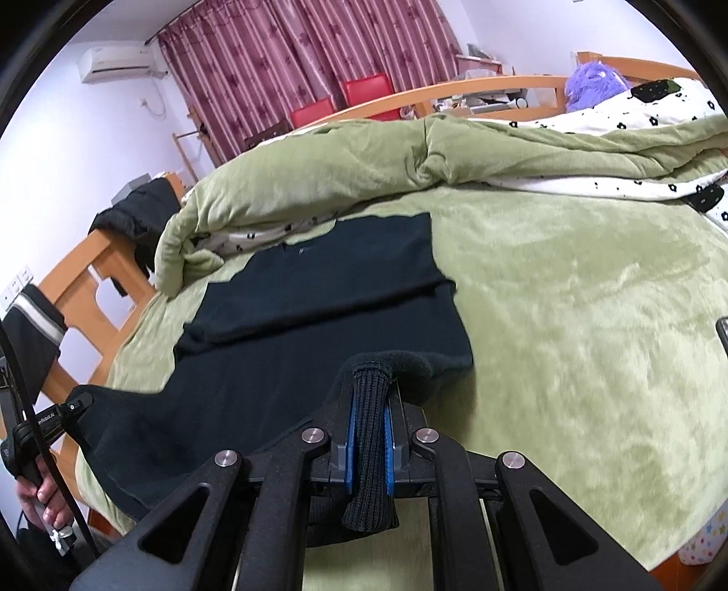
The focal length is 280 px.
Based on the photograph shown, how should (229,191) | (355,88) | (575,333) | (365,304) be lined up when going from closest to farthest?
(575,333), (365,304), (229,191), (355,88)

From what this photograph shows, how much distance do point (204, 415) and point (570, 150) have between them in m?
0.825

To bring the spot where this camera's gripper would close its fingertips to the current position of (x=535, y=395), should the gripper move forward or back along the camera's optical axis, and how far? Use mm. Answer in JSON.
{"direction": "forward", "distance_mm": 88}

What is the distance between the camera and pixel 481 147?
501 mm

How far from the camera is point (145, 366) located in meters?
0.526

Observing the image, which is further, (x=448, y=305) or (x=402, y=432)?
(x=448, y=305)

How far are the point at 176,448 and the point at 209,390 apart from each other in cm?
11.2

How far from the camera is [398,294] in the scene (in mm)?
370

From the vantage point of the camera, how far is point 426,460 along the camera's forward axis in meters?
0.075

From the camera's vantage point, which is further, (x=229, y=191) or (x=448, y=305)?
(x=229, y=191)

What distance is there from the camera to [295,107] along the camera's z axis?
5.845ft

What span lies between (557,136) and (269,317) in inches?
28.35

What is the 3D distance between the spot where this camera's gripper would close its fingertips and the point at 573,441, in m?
0.189

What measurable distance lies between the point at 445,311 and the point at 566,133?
56.6cm

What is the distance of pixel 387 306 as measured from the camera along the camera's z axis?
37.3cm

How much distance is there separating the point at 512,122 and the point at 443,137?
22.0 cm

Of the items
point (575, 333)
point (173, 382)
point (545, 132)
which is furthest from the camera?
point (545, 132)

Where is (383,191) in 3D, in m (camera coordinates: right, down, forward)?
(0.032, -0.287, 0.633)

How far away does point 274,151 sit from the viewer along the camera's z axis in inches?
24.98

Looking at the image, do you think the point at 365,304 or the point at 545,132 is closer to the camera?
the point at 365,304

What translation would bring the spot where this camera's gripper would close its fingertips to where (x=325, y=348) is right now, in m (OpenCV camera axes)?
(-0.058, 0.011, 0.227)

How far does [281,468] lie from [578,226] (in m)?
0.505

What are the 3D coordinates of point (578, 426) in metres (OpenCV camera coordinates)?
(0.179, 0.099, 0.177)

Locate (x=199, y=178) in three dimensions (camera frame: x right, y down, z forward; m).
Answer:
(-1.471, -1.144, 1.895)

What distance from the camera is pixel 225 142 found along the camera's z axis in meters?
1.920

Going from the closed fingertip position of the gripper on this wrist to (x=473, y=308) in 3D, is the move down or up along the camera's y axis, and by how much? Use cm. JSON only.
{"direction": "up", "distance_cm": 4.0}

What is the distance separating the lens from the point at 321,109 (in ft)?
5.641
